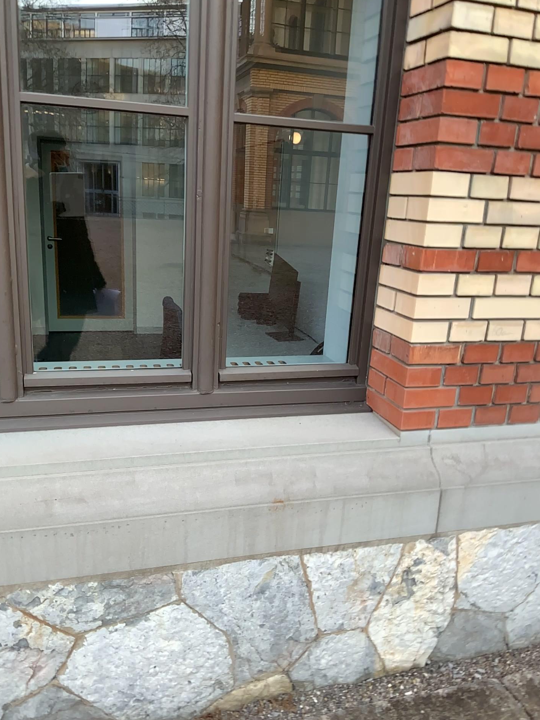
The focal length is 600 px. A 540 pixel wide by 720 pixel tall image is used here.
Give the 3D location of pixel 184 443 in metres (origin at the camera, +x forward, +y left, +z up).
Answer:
(1.71, 0.24, -0.24)

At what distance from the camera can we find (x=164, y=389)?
1.87m

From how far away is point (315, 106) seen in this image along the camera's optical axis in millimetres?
3881

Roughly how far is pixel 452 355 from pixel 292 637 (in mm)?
1000

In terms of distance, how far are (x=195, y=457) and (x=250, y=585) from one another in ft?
1.35

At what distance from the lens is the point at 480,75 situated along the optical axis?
1.63m

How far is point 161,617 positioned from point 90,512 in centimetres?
39

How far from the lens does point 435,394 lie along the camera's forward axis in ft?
6.17

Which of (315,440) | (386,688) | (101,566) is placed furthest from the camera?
(386,688)

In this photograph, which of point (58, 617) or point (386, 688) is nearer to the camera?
point (58, 617)

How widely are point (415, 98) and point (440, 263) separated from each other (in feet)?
1.57

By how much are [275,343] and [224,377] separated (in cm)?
187

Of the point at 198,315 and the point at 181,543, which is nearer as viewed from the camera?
the point at 181,543

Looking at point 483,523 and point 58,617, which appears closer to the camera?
point 58,617

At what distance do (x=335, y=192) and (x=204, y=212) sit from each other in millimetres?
1812

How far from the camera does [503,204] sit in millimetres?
1741

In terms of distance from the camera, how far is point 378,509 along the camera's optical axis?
1.81 m

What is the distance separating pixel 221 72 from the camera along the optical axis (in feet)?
5.43

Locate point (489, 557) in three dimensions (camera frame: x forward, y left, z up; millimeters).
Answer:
(2000, -724, -652)

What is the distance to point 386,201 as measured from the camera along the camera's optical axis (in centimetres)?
183

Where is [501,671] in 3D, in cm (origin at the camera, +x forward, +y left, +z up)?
(205, -78, -105)

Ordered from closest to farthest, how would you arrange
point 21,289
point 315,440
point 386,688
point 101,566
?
point 101,566 < point 21,289 < point 315,440 < point 386,688

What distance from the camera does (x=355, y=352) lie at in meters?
2.07
